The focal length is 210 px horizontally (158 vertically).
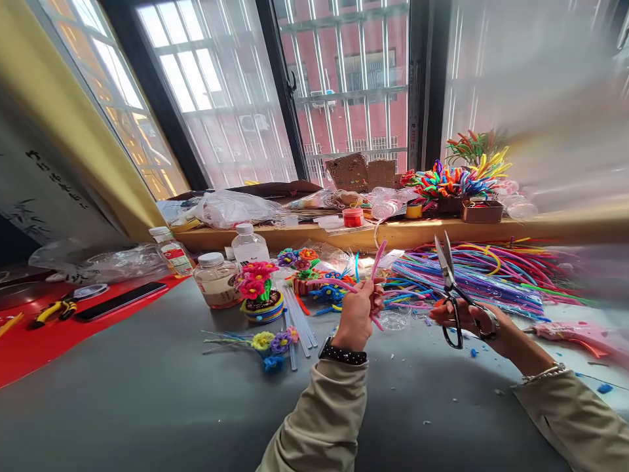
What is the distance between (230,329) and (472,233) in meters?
0.659

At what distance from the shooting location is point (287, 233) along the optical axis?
690 millimetres

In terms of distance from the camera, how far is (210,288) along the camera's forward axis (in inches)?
18.10

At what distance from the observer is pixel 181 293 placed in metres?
0.565

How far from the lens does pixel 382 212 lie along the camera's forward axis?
58.7cm

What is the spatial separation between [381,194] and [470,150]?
51.0cm

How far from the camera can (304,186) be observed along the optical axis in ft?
3.377

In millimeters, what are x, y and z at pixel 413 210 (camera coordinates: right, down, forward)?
(318, -111, 620)

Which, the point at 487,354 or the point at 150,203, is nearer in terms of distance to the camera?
the point at 487,354

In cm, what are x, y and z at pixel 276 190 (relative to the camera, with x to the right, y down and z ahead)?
(-17.6, -29.9, 107.3)

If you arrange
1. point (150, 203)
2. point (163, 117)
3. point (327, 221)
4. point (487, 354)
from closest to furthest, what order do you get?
1. point (487, 354)
2. point (327, 221)
3. point (150, 203)
4. point (163, 117)

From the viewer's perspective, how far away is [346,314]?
0.268 metres

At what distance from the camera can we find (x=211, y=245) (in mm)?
885

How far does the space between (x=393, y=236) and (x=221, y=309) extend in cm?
49.1

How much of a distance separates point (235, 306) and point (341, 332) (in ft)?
1.085

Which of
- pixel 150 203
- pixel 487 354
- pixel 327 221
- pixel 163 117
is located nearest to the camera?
pixel 487 354

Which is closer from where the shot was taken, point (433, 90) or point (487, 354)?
point (487, 354)

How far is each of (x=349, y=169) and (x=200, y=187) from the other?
0.997 meters

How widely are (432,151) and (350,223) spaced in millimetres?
812

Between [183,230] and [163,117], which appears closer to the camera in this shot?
[183,230]

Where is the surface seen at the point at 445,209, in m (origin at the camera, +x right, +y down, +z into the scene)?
(0.441, -0.120, 0.625)

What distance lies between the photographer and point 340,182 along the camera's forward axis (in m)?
1.170

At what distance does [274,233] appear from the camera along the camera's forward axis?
0.697 metres
